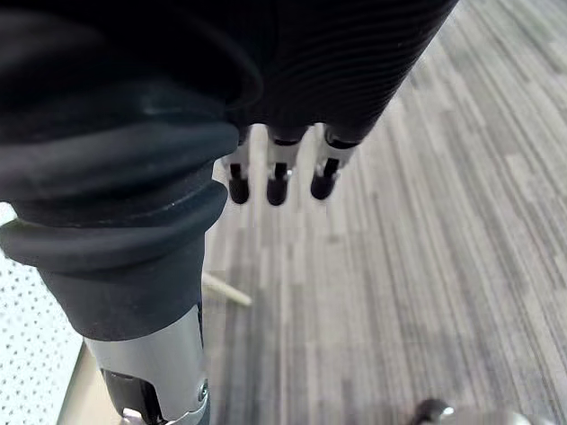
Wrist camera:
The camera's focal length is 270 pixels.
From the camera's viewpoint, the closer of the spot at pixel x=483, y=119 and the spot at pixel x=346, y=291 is the spot at pixel x=346, y=291.
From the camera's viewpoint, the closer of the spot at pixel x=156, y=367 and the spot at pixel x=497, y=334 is the spot at pixel x=156, y=367.
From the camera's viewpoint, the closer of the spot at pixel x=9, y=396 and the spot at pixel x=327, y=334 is the spot at pixel x=9, y=396.
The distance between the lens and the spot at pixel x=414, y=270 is 0.615 m.
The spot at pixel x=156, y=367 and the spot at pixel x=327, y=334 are 0.592 m apart.
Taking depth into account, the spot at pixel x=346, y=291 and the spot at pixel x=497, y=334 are 0.284 m apart.
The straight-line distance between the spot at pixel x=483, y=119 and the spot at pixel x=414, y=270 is 0.480 m.
